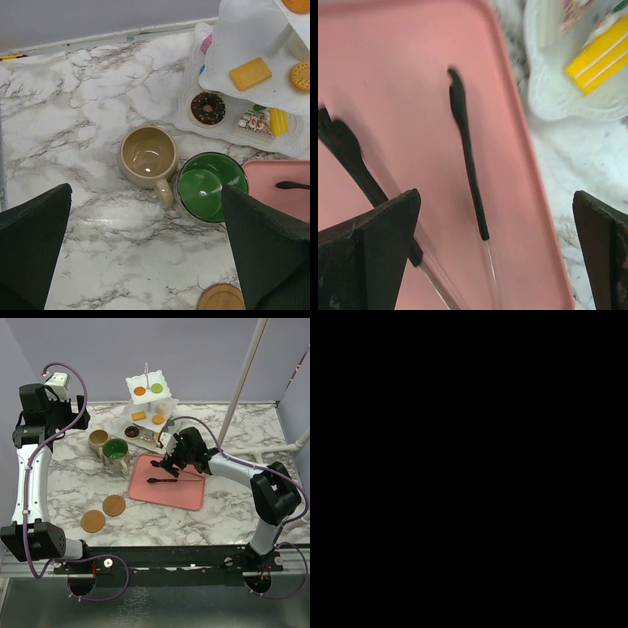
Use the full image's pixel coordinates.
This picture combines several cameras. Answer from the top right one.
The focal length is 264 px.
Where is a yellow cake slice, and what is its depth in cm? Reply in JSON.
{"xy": [616, 47], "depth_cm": 20.6}
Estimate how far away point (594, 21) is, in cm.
21.6
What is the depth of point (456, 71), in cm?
20.8
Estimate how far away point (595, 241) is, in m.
0.104
